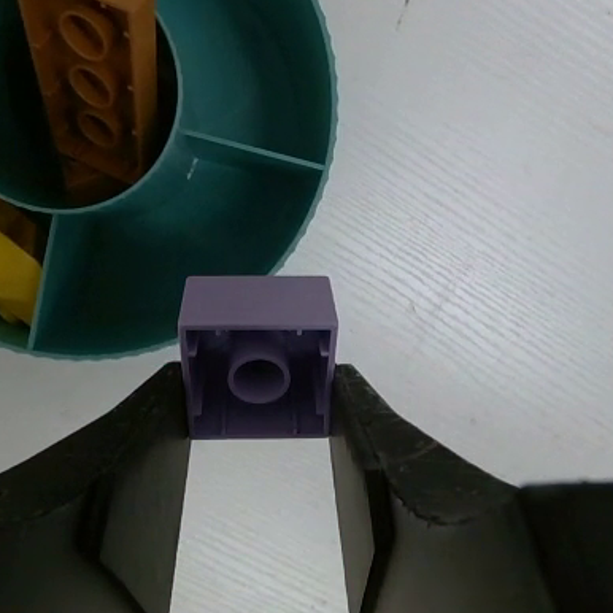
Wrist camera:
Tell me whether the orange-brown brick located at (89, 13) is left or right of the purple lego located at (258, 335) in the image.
Left.
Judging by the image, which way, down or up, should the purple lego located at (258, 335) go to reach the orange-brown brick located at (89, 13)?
Up.
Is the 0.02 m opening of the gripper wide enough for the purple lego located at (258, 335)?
No.
